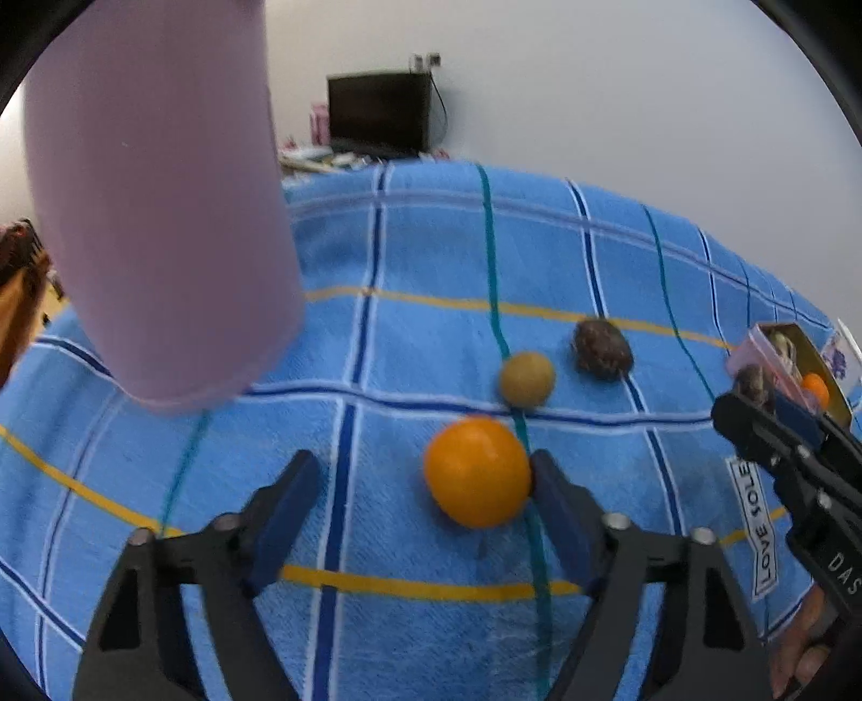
The blue checked cloth — depth, in centimeters? Roughly is fine. Digits only. 17
From where this photo was taken, how far away is the orange near (477,466), in centimeters? Roughly is fine. Digits only. 10
From this photo, how wide is the orange near (477,466), in centimeters? Roughly is fine. Digits only. 3
